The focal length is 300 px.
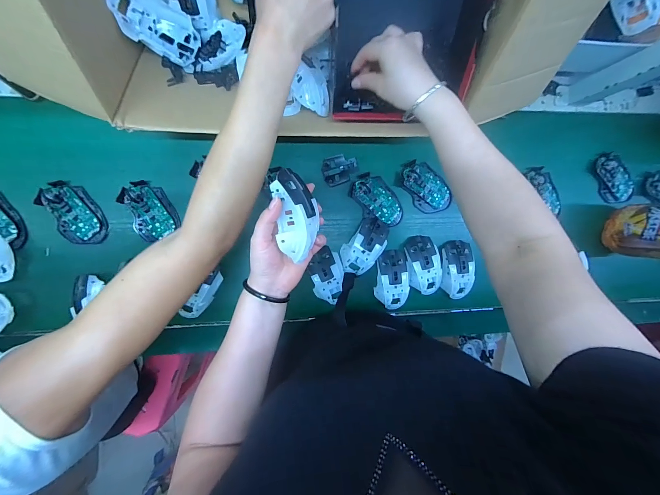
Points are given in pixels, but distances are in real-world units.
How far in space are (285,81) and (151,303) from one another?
0.938 ft

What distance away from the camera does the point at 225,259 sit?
551 millimetres

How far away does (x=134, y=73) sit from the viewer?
454 millimetres

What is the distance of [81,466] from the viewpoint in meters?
1.21

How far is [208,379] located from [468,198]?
0.38 meters

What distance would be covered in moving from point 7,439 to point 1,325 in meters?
0.32

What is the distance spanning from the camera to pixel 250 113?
1.053 feet

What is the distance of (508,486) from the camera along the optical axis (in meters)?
0.17

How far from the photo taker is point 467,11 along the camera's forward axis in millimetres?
414

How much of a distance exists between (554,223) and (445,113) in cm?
16.7

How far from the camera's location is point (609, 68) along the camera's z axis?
1.734ft

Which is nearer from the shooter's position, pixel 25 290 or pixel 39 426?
pixel 39 426

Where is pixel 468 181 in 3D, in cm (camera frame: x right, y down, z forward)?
(16.3, -7.8, 35.2)

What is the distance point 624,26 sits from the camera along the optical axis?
17.98 inches

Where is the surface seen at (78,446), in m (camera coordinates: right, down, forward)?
(-0.335, 0.265, 0.396)

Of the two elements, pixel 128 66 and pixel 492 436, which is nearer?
pixel 492 436

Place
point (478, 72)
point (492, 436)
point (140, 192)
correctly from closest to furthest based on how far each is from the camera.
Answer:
1. point (492, 436)
2. point (478, 72)
3. point (140, 192)

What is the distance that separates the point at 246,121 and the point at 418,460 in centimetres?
33.6

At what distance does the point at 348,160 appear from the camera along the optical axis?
0.56 m

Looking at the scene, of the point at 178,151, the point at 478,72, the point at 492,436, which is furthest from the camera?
the point at 178,151

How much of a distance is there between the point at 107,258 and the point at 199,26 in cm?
41.9

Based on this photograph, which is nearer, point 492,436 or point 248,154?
point 492,436

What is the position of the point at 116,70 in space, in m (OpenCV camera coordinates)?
(-0.298, -0.247, 0.416)
